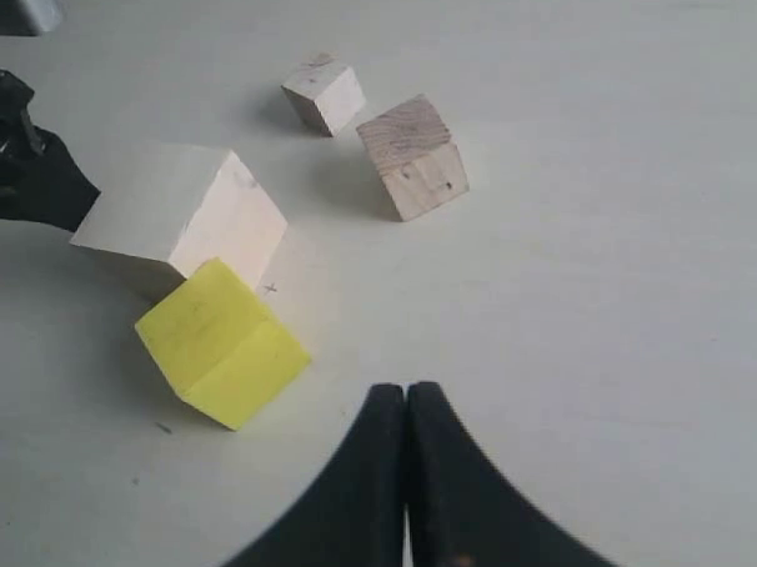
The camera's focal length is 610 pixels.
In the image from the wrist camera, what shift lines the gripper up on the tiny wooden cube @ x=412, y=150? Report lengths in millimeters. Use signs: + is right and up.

(+11, +6)

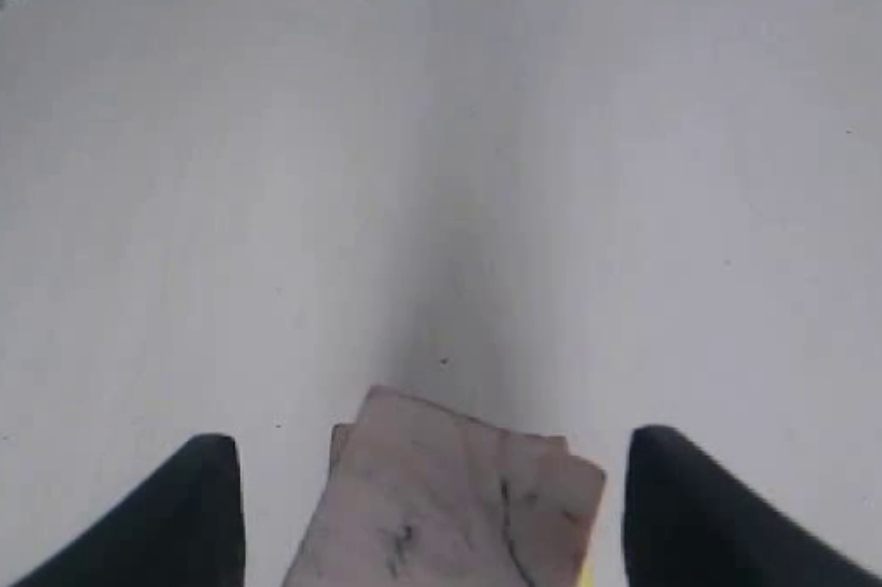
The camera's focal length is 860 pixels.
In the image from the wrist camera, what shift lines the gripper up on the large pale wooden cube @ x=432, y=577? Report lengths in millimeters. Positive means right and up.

(+0, -14)

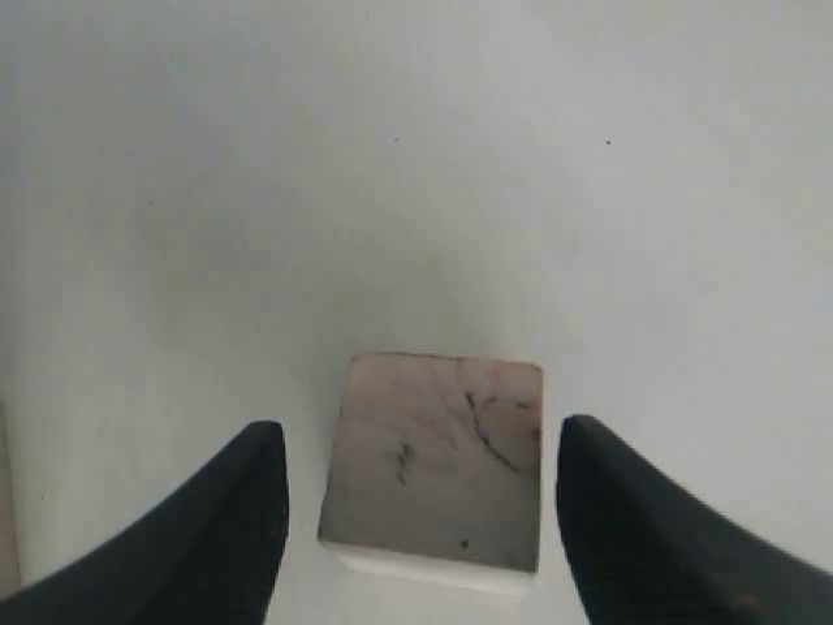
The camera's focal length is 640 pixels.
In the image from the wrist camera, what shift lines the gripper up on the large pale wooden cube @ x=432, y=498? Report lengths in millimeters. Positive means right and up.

(+2, -7)

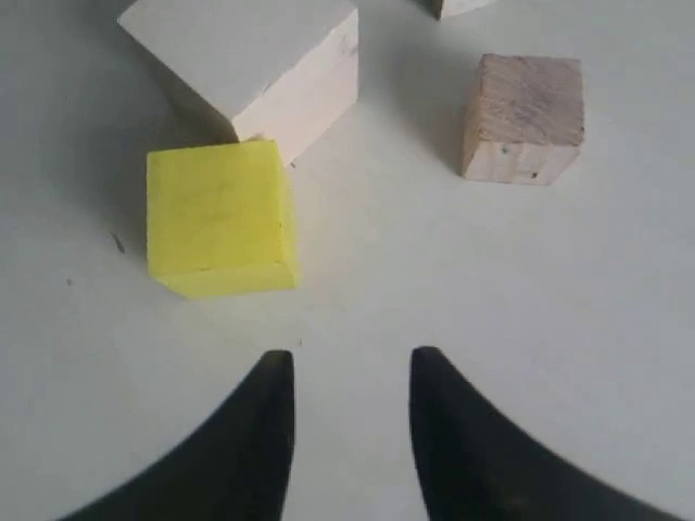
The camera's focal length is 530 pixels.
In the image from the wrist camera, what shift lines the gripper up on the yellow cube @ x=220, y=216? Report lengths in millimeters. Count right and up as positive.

(-55, +1)

